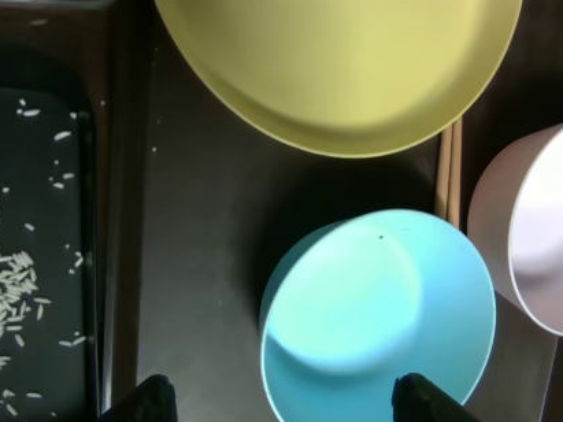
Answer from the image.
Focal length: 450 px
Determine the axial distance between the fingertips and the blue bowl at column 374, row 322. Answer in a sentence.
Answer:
The forward distance from the fingertips along the gripper's axis to the blue bowl at column 374, row 322 is 13.5 centimeters.
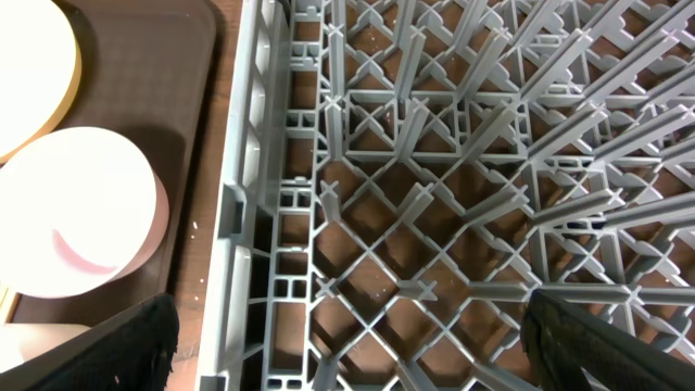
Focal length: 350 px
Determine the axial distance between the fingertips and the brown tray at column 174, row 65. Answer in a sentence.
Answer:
The forward distance from the fingertips along the gripper's axis to the brown tray at column 174, row 65 is 26.7 centimeters.
